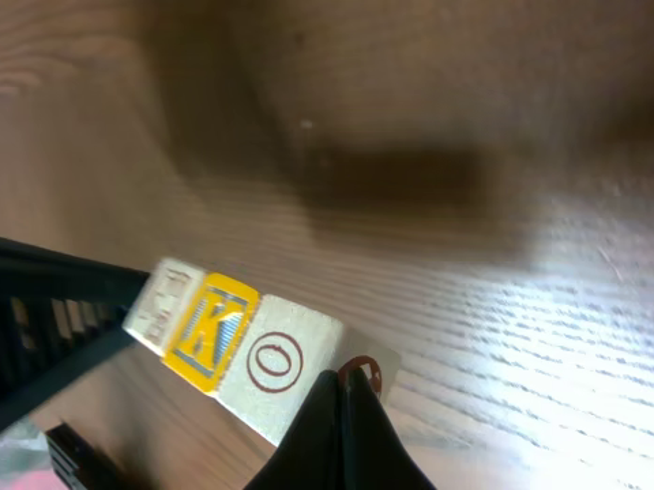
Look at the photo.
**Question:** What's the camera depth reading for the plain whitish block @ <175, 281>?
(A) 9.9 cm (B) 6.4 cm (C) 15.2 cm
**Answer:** (C)

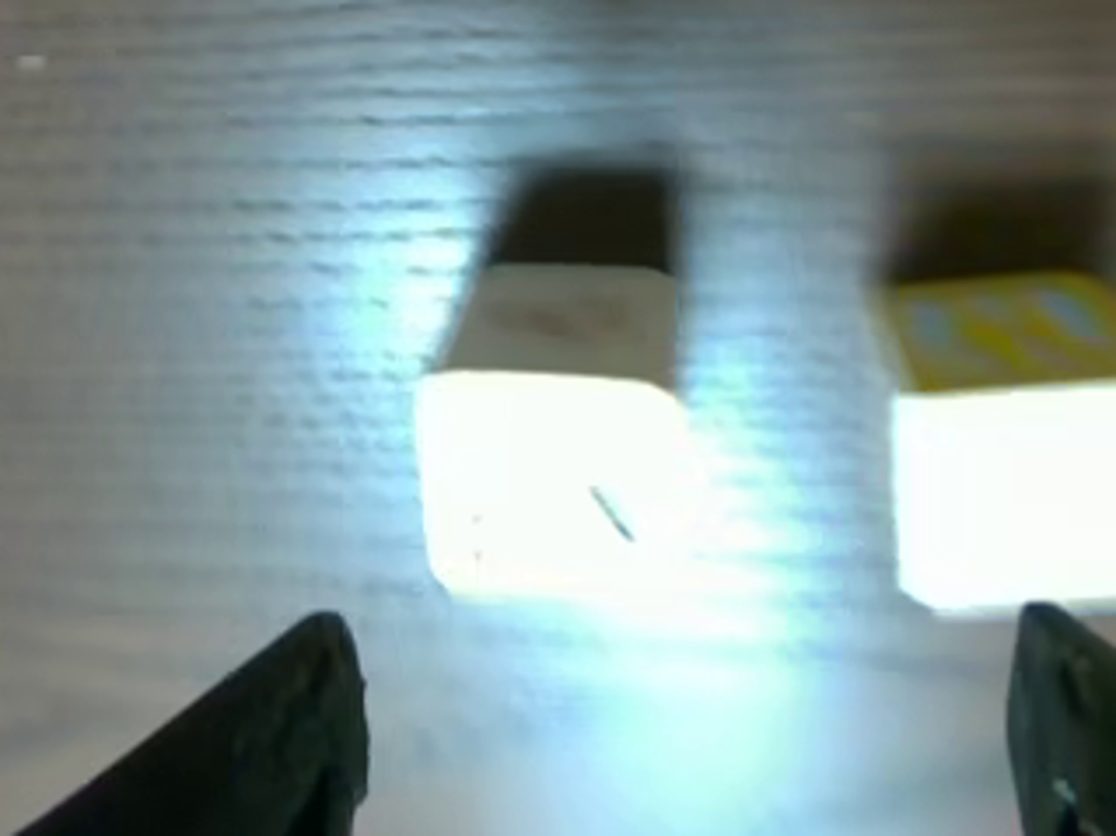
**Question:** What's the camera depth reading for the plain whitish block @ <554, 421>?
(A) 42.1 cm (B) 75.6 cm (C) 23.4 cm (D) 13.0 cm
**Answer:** (D)

